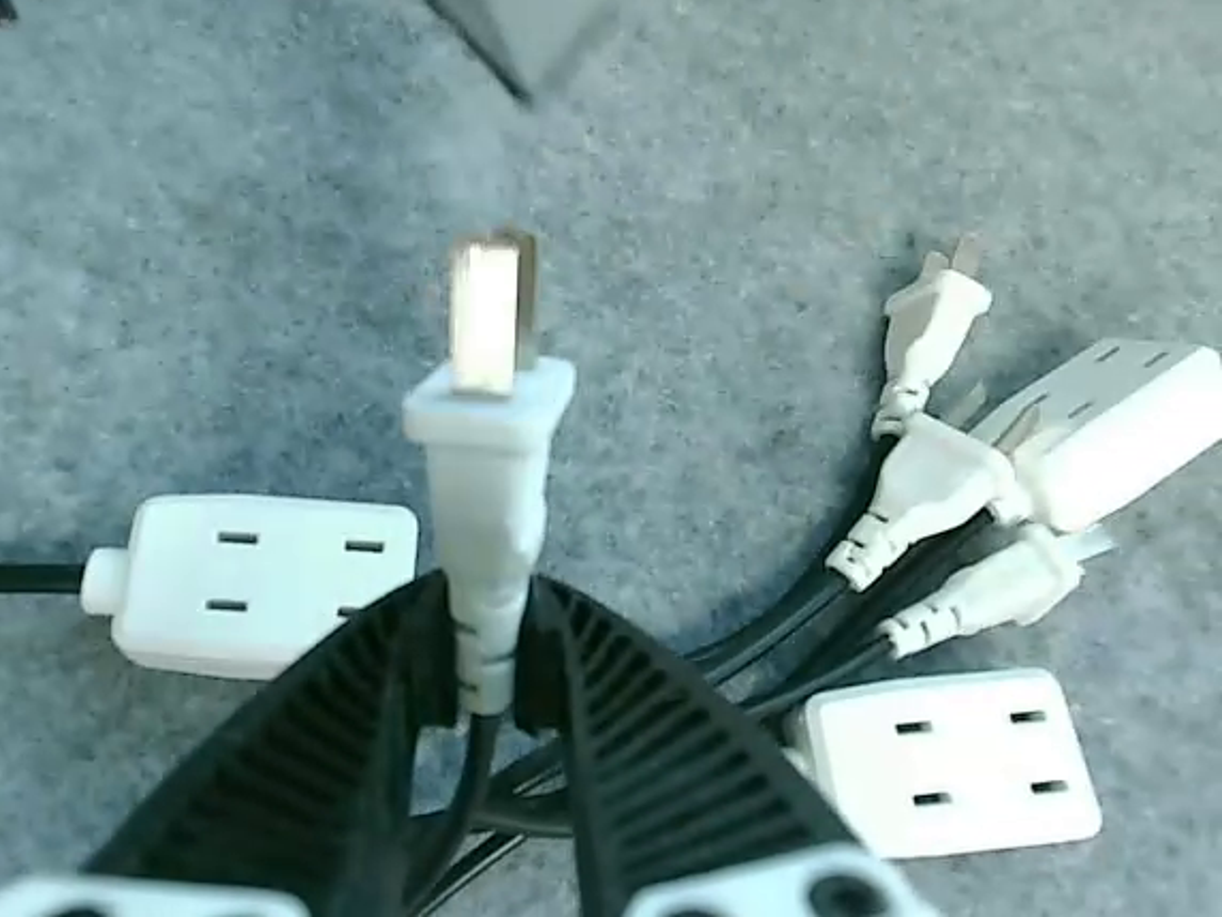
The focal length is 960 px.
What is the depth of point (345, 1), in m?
0.26
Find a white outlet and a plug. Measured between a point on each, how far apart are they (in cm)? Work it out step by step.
White outlet: at (1129, 409), depth ~ 20.9 cm
Plug: at (227, 586), depth ~ 17.1 cm
Offset in the image plane ~ 18.4 cm
Depth offset = 20.9 - 17.1 = 3.8 cm
Distance = sqrt(offset in the image plane**2 + depth offset**2) = sqrt(18.4**2 + 3.8**2) = 18.8 cm
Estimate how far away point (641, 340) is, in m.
0.22
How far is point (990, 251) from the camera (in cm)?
24.8
